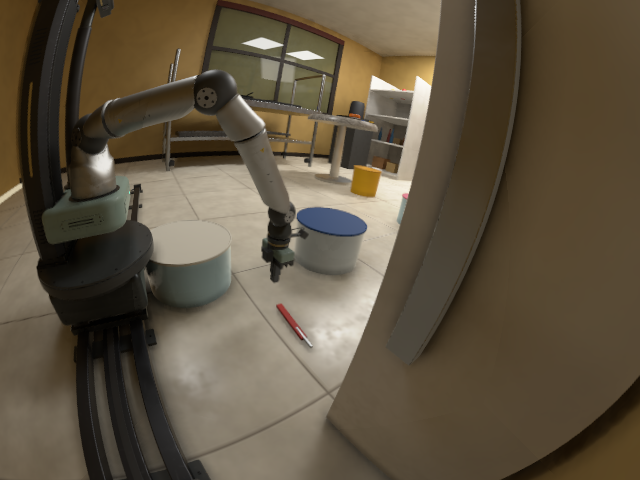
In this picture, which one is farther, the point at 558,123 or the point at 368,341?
the point at 368,341

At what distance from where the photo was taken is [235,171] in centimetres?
270.1

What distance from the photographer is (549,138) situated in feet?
0.395

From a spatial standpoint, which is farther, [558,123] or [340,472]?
[340,472]

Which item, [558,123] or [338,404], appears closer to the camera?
[558,123]

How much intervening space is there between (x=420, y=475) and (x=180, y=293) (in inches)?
31.09

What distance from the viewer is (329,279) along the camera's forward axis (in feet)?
3.303

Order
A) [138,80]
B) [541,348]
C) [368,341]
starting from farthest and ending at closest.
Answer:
[138,80]
[368,341]
[541,348]

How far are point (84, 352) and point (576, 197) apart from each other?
0.944 m

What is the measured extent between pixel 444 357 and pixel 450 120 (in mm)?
254

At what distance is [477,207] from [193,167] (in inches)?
126.13

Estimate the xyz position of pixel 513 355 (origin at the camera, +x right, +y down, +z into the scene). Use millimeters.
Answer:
(192, 114, 166)

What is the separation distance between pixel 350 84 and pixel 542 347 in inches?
232.05

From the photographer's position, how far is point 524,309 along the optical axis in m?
0.158

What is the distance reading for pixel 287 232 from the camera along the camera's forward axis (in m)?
0.652

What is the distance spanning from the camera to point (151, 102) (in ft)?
1.150

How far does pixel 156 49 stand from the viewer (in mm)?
2219

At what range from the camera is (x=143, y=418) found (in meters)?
0.338

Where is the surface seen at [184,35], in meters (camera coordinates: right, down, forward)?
(-2.096, -3.164, 2.359)

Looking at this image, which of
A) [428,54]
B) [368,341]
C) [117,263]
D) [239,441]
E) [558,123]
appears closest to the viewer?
[558,123]

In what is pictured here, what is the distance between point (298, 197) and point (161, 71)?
3141mm

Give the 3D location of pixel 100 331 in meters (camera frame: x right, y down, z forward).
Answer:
(-0.685, 0.285, 0.494)

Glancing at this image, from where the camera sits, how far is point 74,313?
389 millimetres
